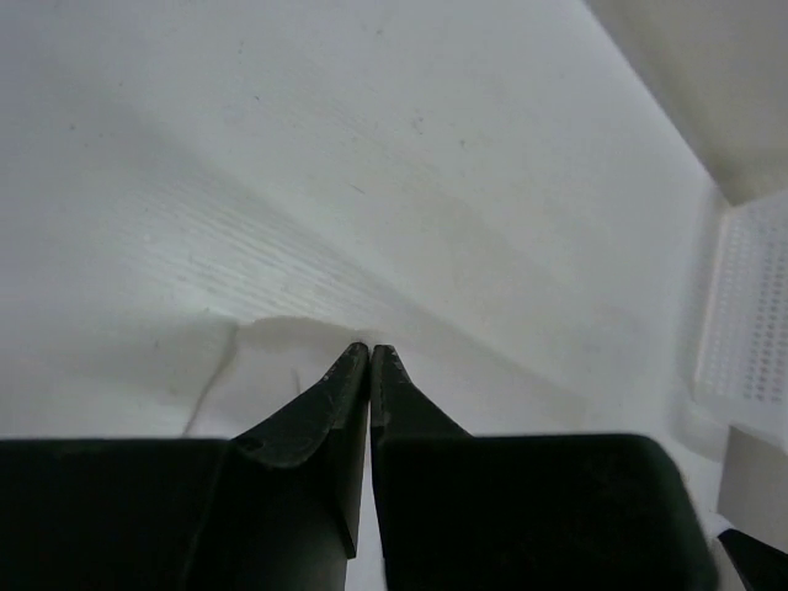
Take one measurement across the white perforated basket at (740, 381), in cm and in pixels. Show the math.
Physical span ≈ 28.0 cm
Edges: (741, 206), (741, 425)
Span in pixels = 425 - 206 = 219 px
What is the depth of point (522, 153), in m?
0.383
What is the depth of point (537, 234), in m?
0.398
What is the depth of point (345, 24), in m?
0.282
